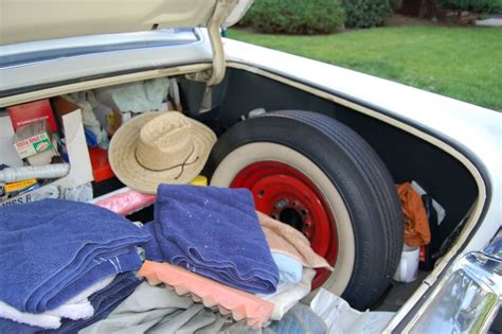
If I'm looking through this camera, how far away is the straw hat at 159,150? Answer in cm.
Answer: 205.0 centimeters.
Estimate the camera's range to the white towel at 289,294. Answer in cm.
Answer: 170.2 centimeters.
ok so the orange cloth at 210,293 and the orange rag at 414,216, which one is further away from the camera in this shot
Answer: The orange rag.
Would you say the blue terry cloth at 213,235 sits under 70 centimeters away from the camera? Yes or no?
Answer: No.
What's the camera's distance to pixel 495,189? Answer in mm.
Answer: 1663 millimeters.
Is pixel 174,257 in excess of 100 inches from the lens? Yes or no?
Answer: No.
